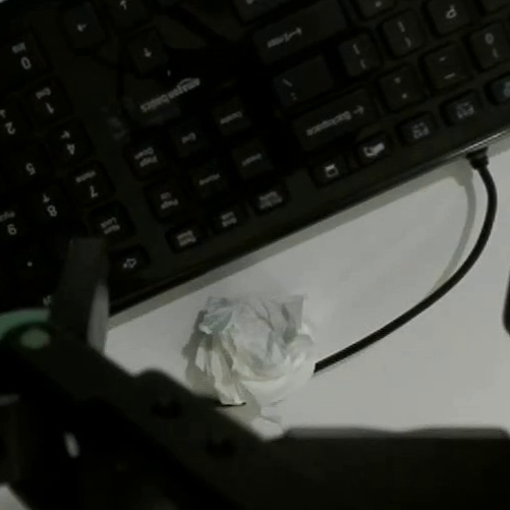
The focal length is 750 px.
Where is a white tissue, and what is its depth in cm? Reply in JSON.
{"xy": [253, 357], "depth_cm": 31.1}
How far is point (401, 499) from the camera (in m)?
0.085
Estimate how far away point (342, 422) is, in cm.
35.3
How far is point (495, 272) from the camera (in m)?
0.332
